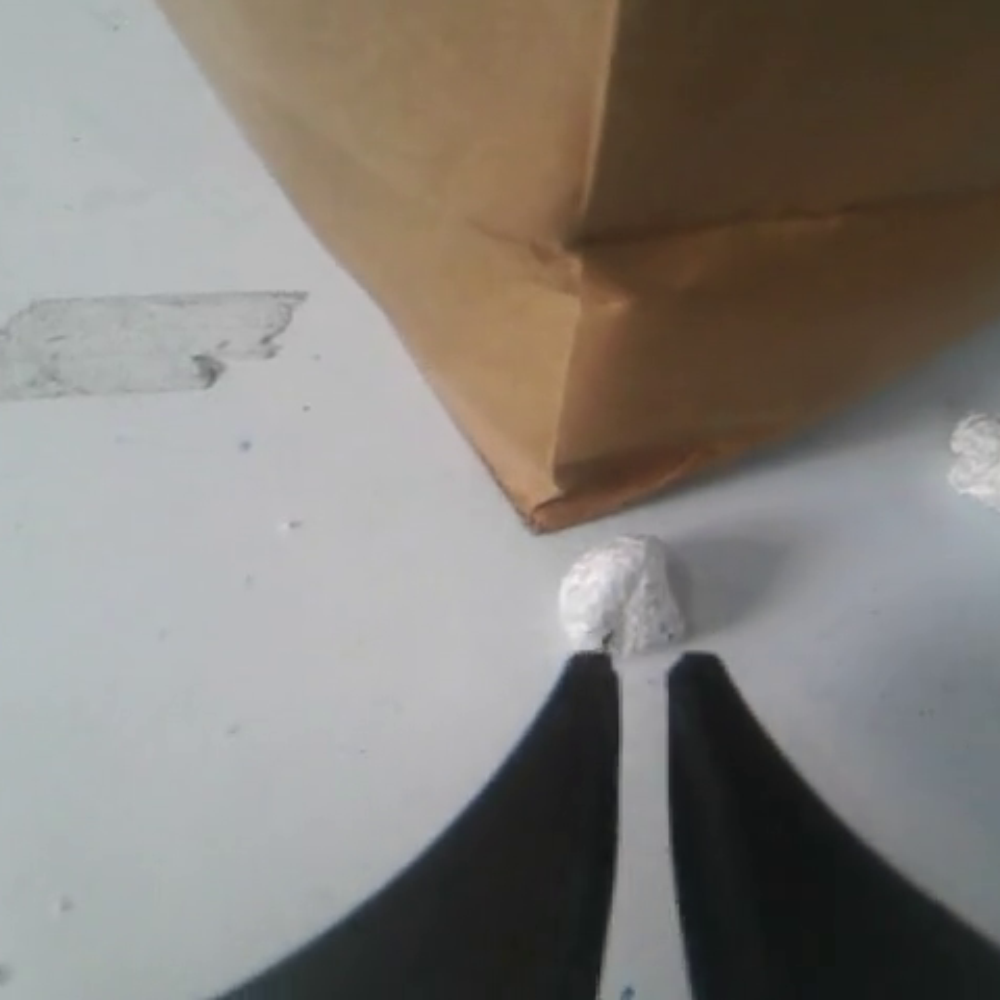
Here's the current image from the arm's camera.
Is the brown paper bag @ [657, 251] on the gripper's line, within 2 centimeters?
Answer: no
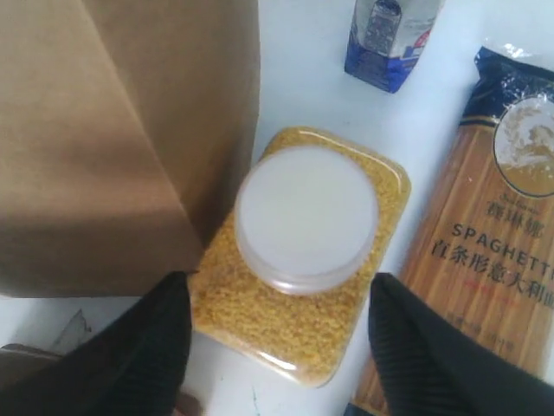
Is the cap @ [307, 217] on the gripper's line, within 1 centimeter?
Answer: no
